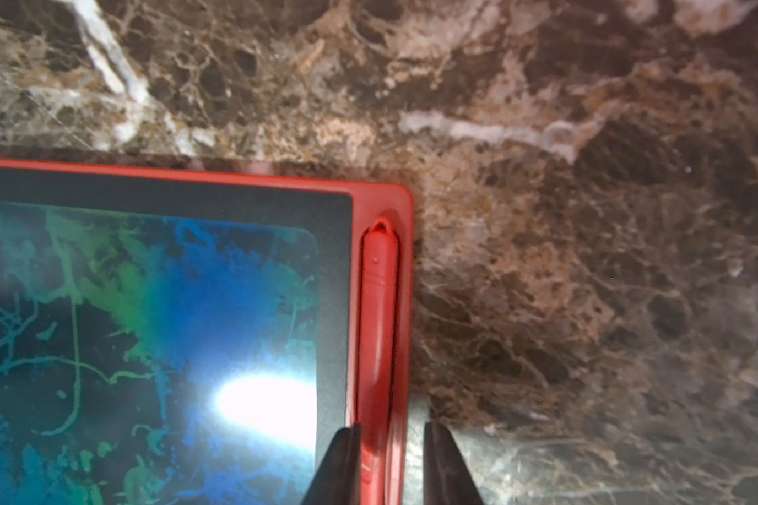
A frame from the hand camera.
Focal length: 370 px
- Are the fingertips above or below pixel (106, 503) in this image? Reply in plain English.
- The fingertips appear above pixel (106, 503) in the image.
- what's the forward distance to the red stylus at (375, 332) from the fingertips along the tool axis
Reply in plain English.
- Counting only the direction the gripper points, the red stylus at (375, 332) is ahead of the jaw tips by 12 millimetres.
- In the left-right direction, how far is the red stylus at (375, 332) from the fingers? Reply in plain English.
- The horizontal offset in the image from the tool tip to the red stylus at (375, 332) is 3 millimetres to the left.
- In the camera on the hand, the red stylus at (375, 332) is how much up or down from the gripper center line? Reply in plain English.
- According to the wrist camera, the red stylus at (375, 332) sits relative to the claw's center line at 24 millimetres up.
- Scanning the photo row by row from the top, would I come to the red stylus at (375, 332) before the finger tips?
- Yes.
